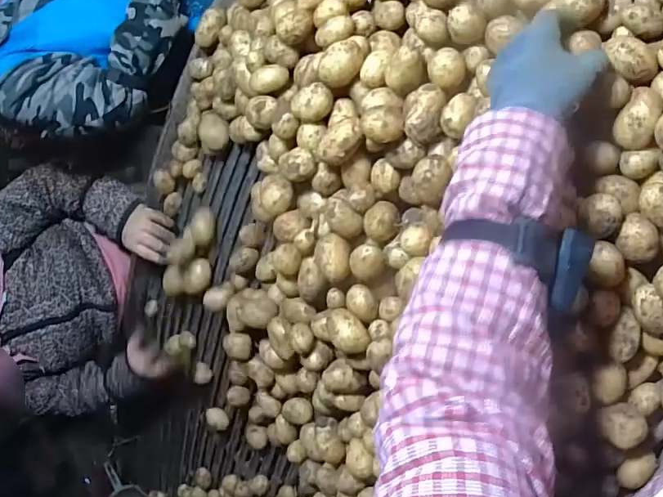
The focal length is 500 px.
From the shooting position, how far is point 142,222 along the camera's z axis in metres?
0.994

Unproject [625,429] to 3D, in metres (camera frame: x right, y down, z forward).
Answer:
(0.287, 0.180, 0.414)

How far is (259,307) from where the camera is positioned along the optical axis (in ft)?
2.540

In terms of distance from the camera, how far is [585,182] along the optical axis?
46.0cm

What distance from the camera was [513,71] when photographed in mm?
397

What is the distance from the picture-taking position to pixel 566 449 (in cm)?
47.1

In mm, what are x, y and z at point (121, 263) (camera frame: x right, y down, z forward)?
(-504, 12, 1113)

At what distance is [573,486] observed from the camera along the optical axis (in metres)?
0.475

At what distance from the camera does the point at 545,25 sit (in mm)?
404

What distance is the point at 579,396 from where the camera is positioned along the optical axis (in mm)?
454

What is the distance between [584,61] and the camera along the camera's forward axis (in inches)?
14.78
